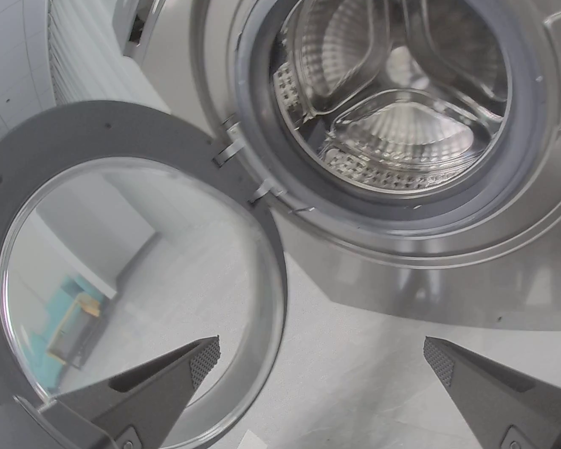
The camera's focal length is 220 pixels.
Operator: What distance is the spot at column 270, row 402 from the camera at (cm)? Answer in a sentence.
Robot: In this image, the depth of the spot at column 270, row 402 is roughly 50.0 centimetres.
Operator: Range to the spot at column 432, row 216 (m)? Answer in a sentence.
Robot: The spot at column 432, row 216 appears at a camera distance of 0.220 metres.
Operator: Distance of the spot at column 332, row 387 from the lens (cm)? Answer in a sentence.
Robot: The camera is separated from the spot at column 332, row 387 by 43.9 centimetres.
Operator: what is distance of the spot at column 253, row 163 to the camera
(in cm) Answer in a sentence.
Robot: From the lens, the spot at column 253, row 163 is about 30.2 centimetres away.
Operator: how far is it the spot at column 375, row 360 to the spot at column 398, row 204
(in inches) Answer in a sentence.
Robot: A straight line from the spot at column 375, row 360 to the spot at column 398, row 204 would be 14.8 inches long.
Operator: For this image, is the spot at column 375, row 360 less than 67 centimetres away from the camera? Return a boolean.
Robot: True
